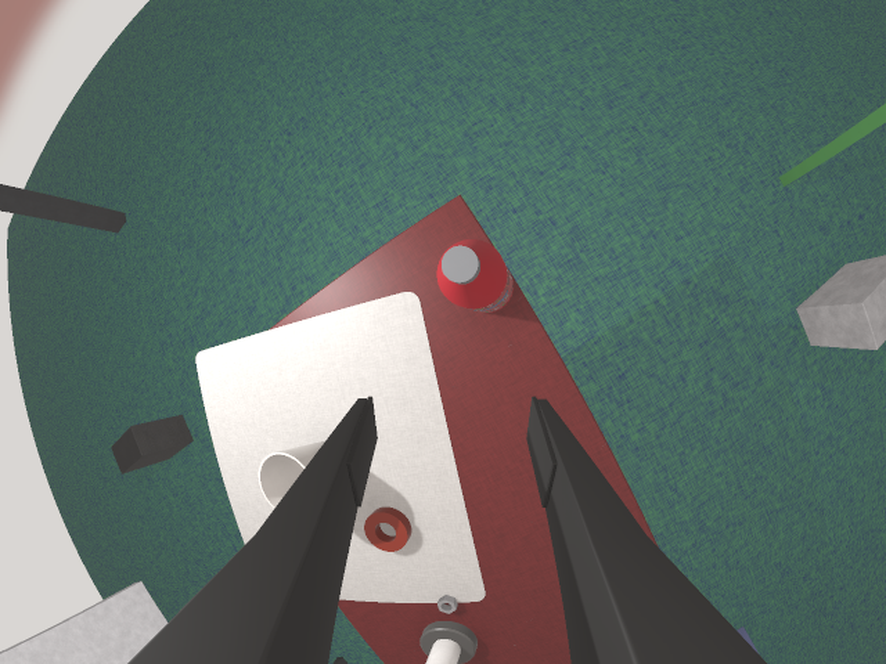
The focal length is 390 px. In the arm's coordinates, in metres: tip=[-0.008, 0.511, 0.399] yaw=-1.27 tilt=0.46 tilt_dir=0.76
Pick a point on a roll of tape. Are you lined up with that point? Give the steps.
Roll of tape: at (395, 522)
Where the gripper would land: (516, 350)
Gap right in the picture ≈ -0.152 m
Gap up in the picture ≈ -0.237 m
Picture right, in the arm's axes = (cos(yaw), sin(yaw)) = (cos(-1.27), sin(-1.27)) = (0.296, -0.955)
Picture up, in the arm's axes = (-sin(yaw), cos(yaw)) = (0.955, 0.296)
Move = gap right * picture right + gap up * picture up = -0.152 * (0.296, -0.955) + (-0.237) * (0.955, 0.296) = (-0.271, 0.075) m
New position = tip + move = (-0.008, 0.511) + (-0.271, 0.075) = (-0.279, 0.586) m
Distance to move = sqrt((-0.271)^2 + 0.075^2) = 0.281 m
Lined up (within 0.02 m)? 0.281 >= 0.02, so no
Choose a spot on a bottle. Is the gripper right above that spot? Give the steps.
Bottle: at (467, 269)
Where the gripper would land: (516, 350)
Gap right in the picture ≈ -0.029 m
Gap up in the picture ≈ 0.074 m
Picture right, in the arm's axes = (cos(yaw), sin(yaw)) = (cos(-1.27), sin(-1.27)) = (0.296, -0.955)
Picture up, in the arm's axes = (-sin(yaw), cos(yaw)) = (0.955, 0.296)
Move = gap right * picture right + gap up * picture up = -0.029 * (0.296, -0.955) + 0.074 * (0.955, 0.296) = (0.062, 0.050) m
New position = tip + move = (-0.008, 0.511) + (0.062, 0.050) = (0.054, 0.561) m
Distance to move = sqrt(0.062^2 + 0.050^2) = 0.080 m
Lined up (within 0.02 m)? 0.080 >= 0.02, so no
